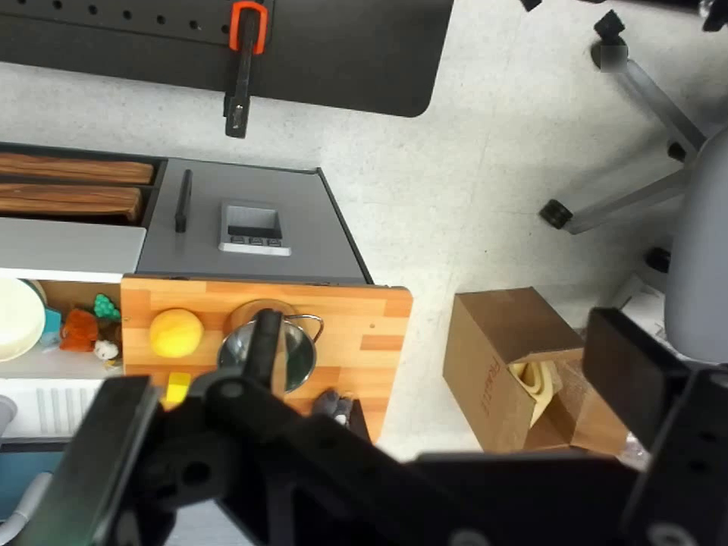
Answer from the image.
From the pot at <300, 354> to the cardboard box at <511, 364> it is 0.666 meters.
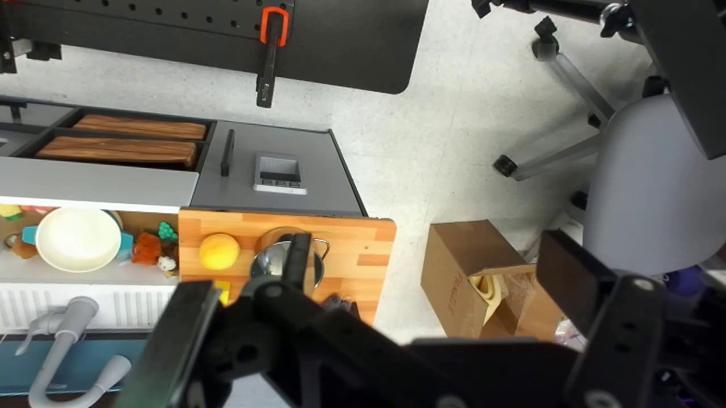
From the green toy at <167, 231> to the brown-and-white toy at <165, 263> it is 0.063 meters.
